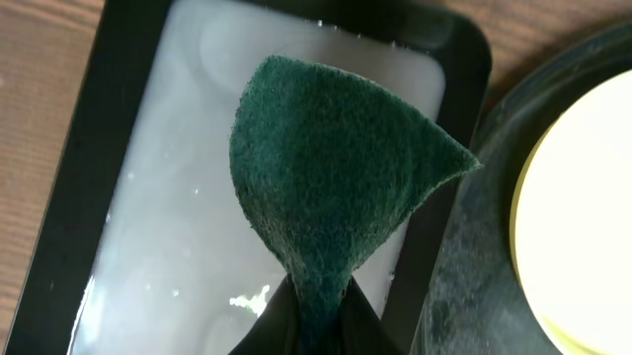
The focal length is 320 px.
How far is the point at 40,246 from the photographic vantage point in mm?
151

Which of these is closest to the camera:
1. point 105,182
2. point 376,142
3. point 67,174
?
point 376,142

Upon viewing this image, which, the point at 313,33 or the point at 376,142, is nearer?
the point at 376,142

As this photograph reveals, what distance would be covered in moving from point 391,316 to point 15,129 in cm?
24.7

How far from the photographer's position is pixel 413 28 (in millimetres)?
174

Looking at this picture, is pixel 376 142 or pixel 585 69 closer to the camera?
pixel 376 142

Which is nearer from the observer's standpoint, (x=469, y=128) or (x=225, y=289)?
(x=469, y=128)

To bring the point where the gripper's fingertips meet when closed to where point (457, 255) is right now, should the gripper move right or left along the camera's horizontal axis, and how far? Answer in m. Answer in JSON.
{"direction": "right", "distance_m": 0.085}

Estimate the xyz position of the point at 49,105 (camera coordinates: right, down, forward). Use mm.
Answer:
(-162, -44, 191)

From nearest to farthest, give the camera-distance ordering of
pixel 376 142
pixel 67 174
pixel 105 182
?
1. pixel 376 142
2. pixel 67 174
3. pixel 105 182

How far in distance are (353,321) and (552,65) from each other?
0.626 feet

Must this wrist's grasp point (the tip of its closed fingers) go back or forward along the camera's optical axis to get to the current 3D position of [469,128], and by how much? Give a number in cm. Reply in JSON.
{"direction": "forward", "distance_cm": 6.8}

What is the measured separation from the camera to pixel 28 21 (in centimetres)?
19.1

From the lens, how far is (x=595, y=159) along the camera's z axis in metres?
0.189

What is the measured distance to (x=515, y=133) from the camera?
0.194 metres

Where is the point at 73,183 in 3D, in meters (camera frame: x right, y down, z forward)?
(-0.122, 0.003, 0.158)

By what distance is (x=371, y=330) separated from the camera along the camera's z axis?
0.202 ft

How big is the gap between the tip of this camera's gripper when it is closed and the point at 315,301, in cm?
1.8

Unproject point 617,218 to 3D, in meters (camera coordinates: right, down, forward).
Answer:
(0.179, 0.024, 0.190)

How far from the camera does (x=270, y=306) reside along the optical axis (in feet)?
0.236

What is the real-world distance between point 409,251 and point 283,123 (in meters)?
0.130

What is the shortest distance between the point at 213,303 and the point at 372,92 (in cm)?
16.4

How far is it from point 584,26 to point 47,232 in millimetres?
322

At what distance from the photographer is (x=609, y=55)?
187 mm

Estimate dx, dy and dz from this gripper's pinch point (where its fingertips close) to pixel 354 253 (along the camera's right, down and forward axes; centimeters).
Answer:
(1.0, -1.5, -1.7)

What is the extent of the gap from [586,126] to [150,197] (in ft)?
0.856

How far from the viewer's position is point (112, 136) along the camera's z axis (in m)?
0.173
